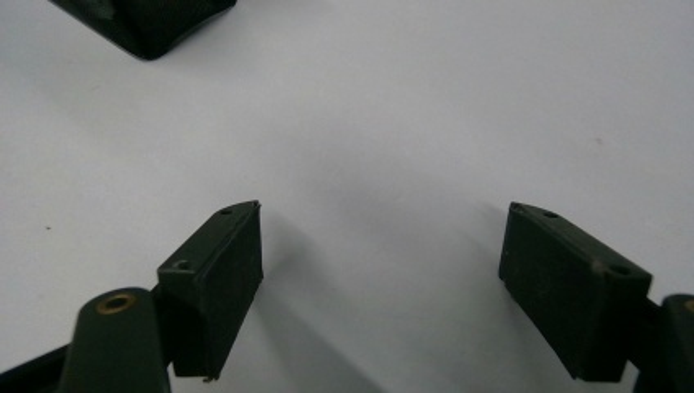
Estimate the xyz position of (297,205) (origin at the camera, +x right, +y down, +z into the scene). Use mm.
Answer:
(-16, 3, 117)

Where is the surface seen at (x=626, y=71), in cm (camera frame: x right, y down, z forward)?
(11.0, -4.9, 13.8)

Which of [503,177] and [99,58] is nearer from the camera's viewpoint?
[503,177]

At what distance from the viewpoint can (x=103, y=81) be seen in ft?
0.47

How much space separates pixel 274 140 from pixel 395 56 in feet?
0.20

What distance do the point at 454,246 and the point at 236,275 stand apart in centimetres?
6.7

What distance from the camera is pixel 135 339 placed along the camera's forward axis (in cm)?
5.0

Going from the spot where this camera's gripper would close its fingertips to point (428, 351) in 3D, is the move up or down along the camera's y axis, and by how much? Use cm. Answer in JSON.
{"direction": "down", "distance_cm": 3.6}

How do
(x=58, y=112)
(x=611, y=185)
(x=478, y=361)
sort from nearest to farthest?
(x=478, y=361), (x=611, y=185), (x=58, y=112)

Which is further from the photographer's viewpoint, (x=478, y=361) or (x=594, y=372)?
(x=478, y=361)

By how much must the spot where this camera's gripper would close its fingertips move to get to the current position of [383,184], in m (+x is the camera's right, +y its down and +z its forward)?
(0.004, -0.011, 0.007)

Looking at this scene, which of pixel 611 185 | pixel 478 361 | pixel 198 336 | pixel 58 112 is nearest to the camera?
pixel 198 336

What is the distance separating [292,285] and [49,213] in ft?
0.28

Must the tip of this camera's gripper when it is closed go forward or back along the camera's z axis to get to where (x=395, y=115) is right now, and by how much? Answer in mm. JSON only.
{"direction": "forward", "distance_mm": 20}

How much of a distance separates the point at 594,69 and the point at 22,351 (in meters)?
0.21

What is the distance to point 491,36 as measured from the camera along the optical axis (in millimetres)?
149

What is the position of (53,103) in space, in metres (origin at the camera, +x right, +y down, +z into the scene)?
(-0.116, -0.037, 0.140)

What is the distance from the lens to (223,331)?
0.07m

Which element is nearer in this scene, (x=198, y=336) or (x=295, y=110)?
(x=198, y=336)

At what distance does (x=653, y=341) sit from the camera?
0.06m

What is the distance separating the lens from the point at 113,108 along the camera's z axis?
13.8 centimetres

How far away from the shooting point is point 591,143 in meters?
0.12

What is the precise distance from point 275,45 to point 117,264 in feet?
0.34

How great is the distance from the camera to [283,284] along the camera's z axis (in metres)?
0.10

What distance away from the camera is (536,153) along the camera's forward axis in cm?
12.3

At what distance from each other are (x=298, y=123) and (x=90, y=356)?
0.323 feet

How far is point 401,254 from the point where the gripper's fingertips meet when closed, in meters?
0.01
